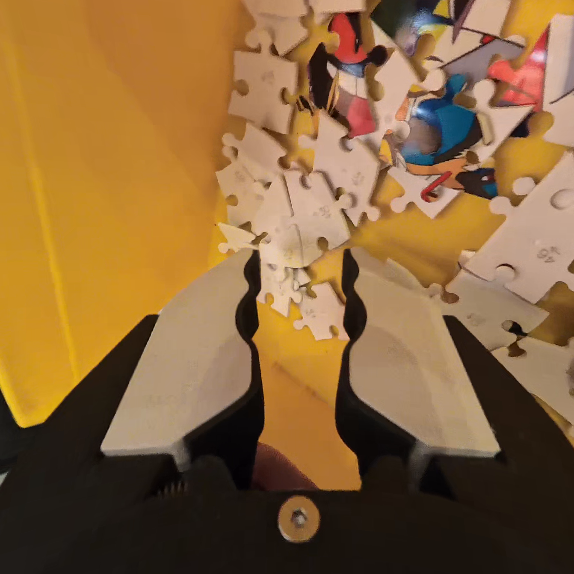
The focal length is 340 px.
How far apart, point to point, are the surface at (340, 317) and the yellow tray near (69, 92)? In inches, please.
It's about 4.9 in.
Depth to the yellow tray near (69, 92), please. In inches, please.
It's about 3.9 in away.
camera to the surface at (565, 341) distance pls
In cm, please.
It's 11.1 cm away.
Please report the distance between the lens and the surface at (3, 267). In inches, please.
4.6 in.
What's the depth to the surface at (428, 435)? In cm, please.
Close to 6.3 cm.
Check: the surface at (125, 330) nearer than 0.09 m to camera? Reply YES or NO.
NO
